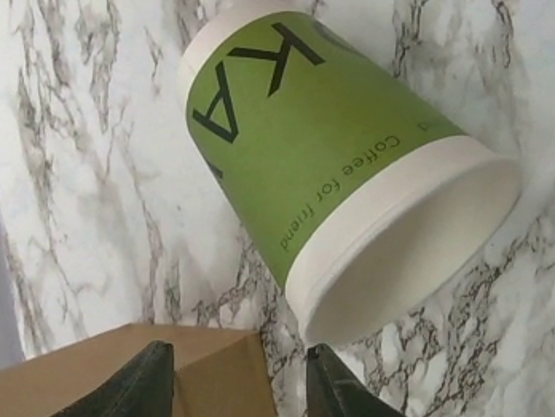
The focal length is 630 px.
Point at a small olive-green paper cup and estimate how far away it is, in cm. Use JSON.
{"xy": [366, 198], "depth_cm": 17.5}
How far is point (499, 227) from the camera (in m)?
0.228
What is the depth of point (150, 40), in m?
0.330
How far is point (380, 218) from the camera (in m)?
0.172
